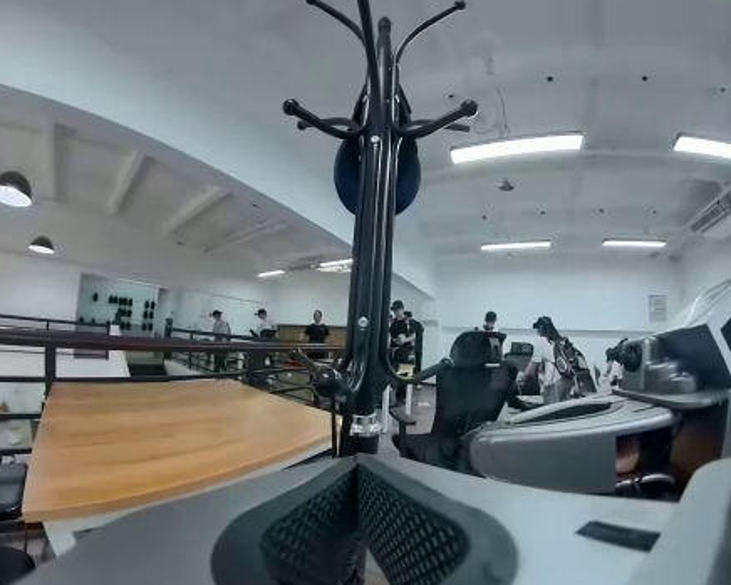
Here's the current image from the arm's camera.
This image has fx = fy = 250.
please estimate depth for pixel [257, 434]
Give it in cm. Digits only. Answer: 69.8
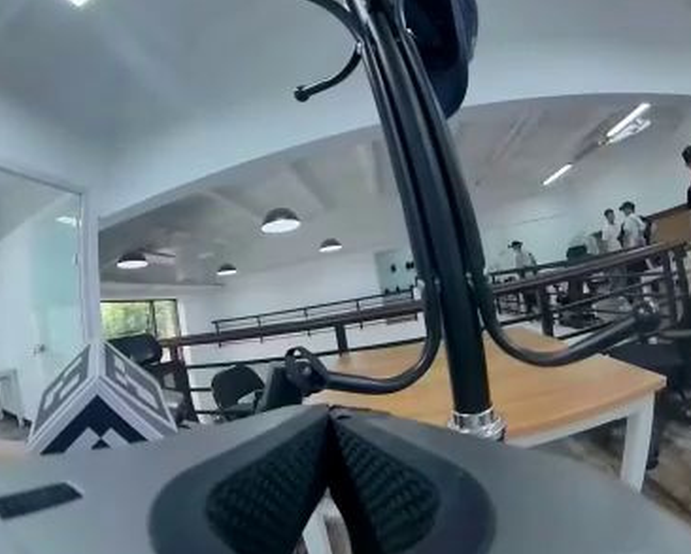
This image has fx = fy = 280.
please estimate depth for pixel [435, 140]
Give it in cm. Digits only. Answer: 22.2
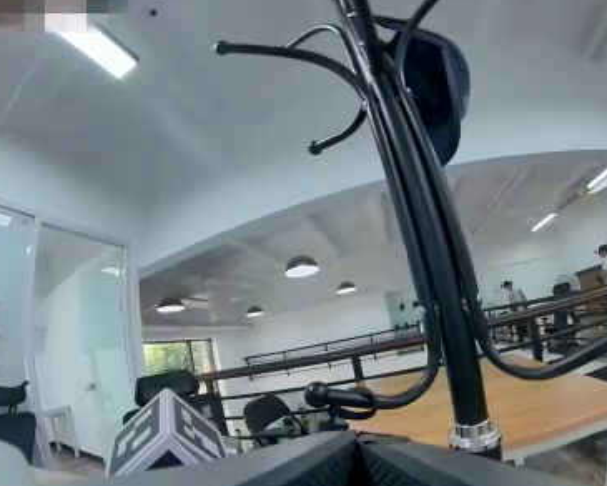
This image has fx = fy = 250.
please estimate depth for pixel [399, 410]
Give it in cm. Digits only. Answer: 76.0
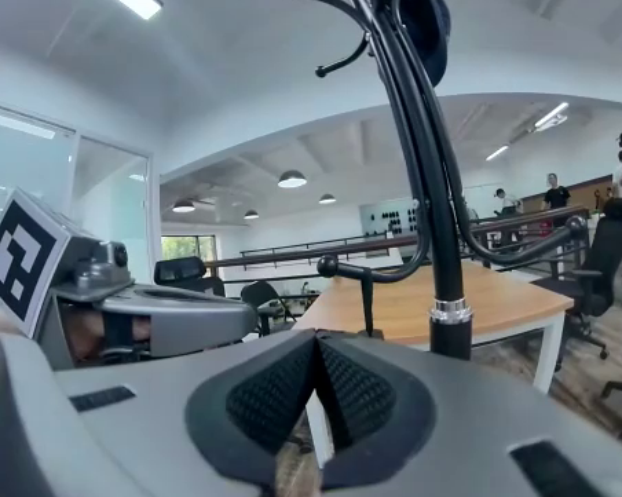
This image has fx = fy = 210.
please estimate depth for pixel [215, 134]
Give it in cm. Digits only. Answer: 190.9
